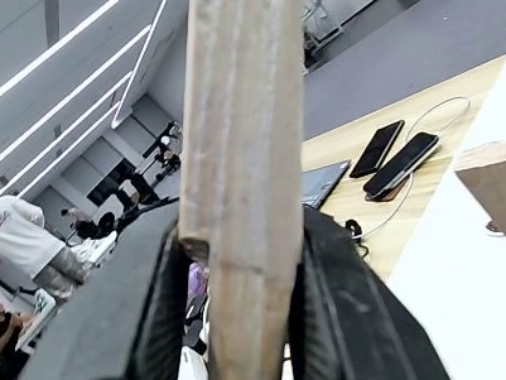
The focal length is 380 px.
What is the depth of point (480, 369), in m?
0.368
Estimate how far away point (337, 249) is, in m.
0.071
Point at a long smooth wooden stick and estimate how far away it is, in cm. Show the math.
Location: (241, 192)
Endpoints: (183, 168), (299, 169)
Span in the image = √((299 − 183)² + (169 − 168)²) = 116 px
True span ≈ 2.2 cm
Depth = focal length × true span / span in the image = 380 × 2.2 / 116 = 7.2 cm
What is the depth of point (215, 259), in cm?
6.9
